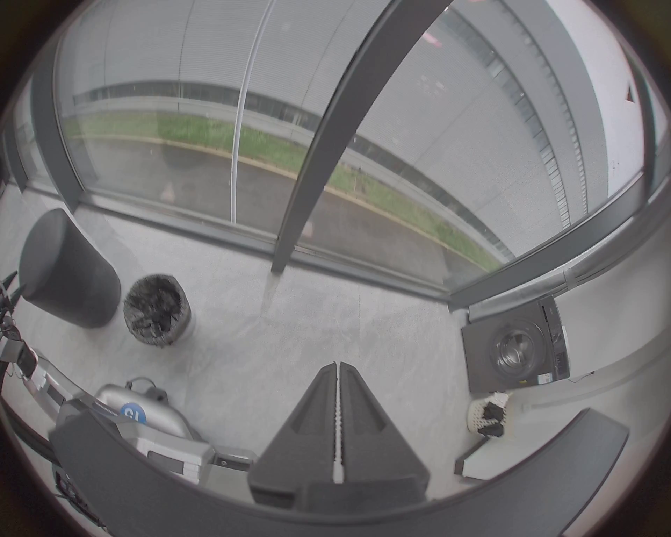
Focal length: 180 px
The scene depth at the spot at pixel [272, 106] is 39.7 cm.
